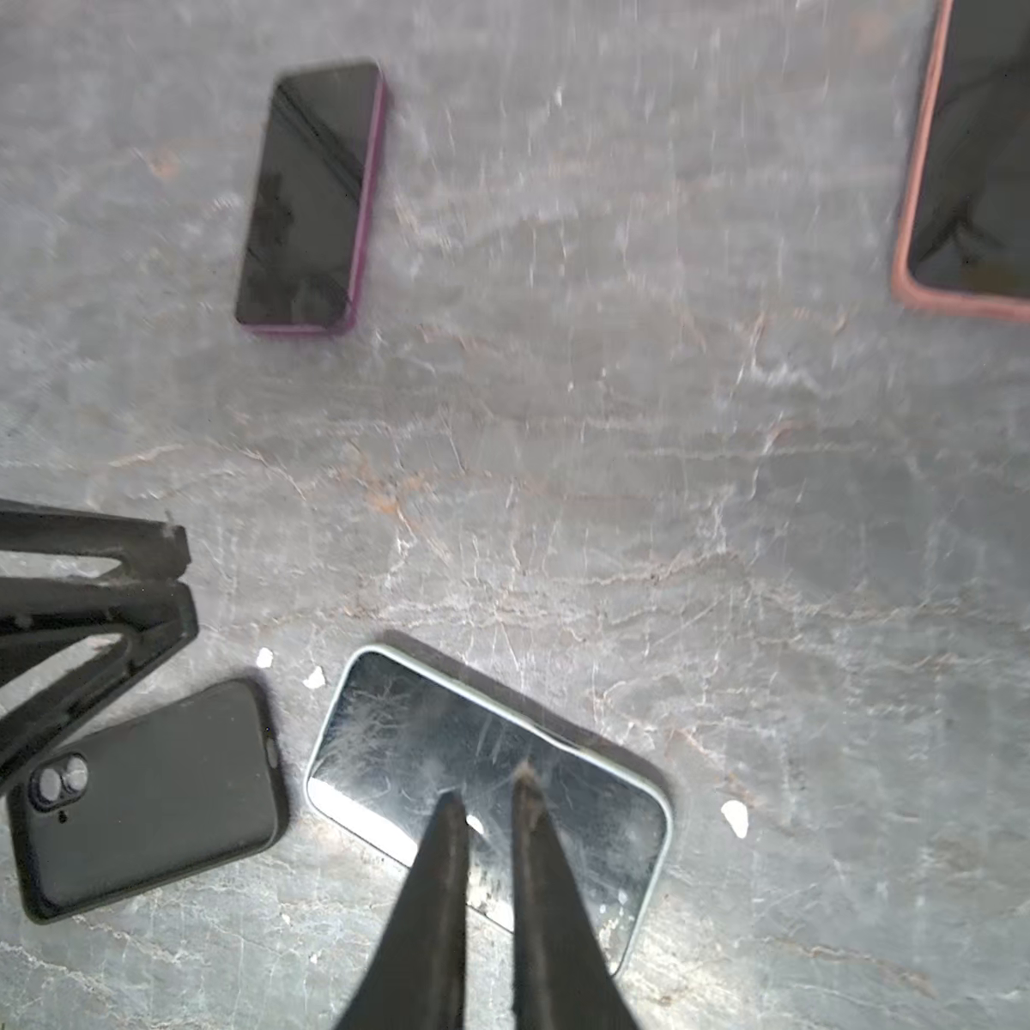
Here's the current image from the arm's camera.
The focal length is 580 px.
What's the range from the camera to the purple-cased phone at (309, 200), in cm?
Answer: about 31.9cm
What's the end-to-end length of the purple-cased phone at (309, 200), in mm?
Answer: about 150mm
